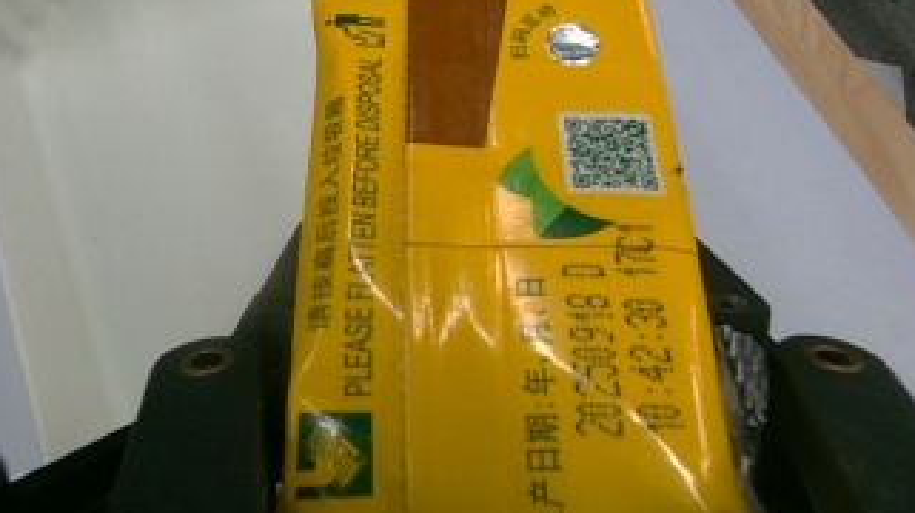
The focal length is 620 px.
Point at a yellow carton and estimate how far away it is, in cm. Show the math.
Position in the image: (505, 420)
Endpoints: (301, 281), (697, 270)
Apparent size = √((697 − 301)² + (281 − 270)²) = 396 px
Physical size ≈ 4.7 cm
Distance from the camera = focal length × physical size / apparent size = 620 × 4.7 / 396 = 7.4 cm
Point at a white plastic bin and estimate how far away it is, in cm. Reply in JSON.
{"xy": [115, 1], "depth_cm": 33.2}
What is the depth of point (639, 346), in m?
0.07
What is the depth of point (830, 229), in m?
0.32
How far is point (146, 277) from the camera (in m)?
0.28
